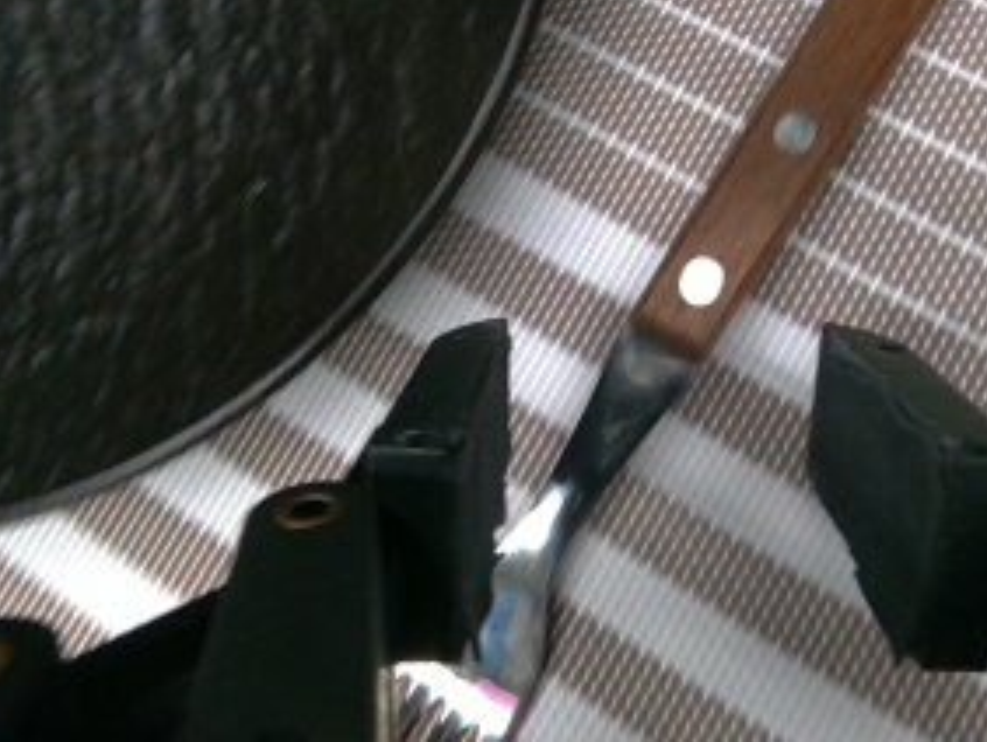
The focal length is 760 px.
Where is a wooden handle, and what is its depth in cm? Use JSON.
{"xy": [803, 131], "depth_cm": 12.0}
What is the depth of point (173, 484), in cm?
13.3
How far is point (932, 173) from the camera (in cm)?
12.7
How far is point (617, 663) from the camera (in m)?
0.12
